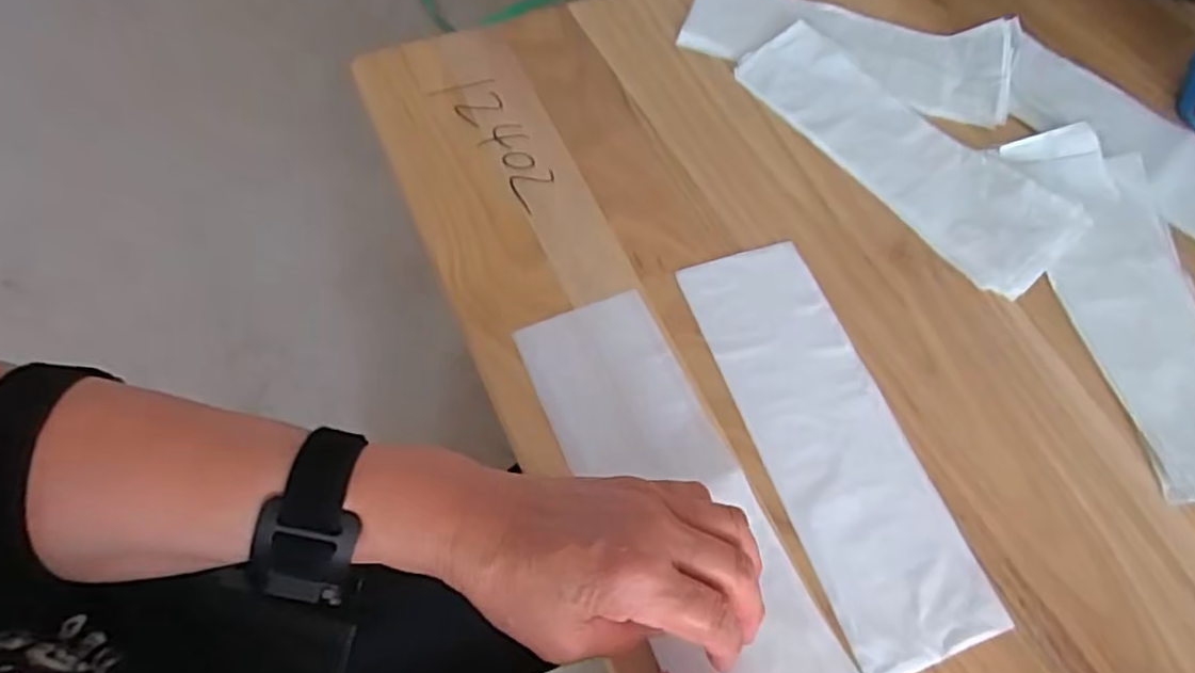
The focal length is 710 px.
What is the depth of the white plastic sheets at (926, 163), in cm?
51.3
